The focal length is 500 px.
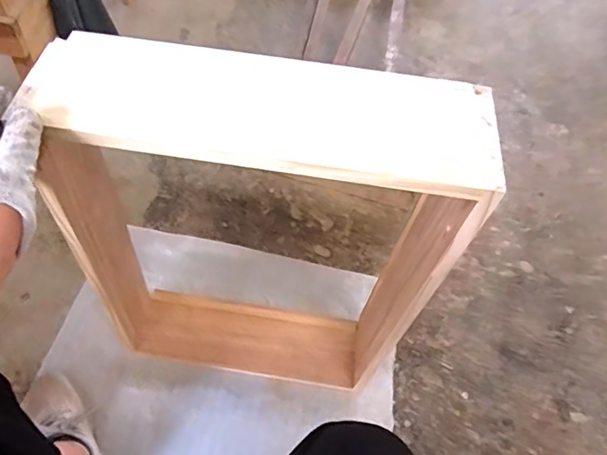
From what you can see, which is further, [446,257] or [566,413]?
[566,413]

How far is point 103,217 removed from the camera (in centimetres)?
59.6

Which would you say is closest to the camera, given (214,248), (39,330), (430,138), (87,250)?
(430,138)

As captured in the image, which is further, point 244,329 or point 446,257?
point 244,329

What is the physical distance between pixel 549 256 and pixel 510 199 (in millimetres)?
144

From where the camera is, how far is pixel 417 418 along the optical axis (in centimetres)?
82.1

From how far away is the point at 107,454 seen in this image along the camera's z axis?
0.738m

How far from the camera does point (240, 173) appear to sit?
40.82 inches

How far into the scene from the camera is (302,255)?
0.963 meters

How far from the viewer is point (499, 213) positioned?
1071 millimetres

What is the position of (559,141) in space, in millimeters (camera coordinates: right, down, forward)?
(577, -195, 1179)

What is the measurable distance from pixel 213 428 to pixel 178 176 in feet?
1.659

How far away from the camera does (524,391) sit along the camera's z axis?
2.856 feet

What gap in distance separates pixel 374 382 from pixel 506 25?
1.097 meters

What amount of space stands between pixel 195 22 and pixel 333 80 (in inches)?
39.71

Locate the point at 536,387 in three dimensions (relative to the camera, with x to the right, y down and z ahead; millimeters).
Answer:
(391, 270, 876)

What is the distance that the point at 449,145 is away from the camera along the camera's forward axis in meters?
0.412

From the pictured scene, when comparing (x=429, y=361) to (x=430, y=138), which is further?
(x=429, y=361)

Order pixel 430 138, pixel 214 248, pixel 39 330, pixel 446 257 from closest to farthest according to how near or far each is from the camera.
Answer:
pixel 430 138 < pixel 446 257 < pixel 39 330 < pixel 214 248

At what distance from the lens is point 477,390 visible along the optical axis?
0.869 m

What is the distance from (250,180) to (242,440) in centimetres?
50.3

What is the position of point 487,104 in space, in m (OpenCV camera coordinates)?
(0.157, -0.106, 0.439)

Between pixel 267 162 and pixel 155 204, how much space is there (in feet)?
2.093
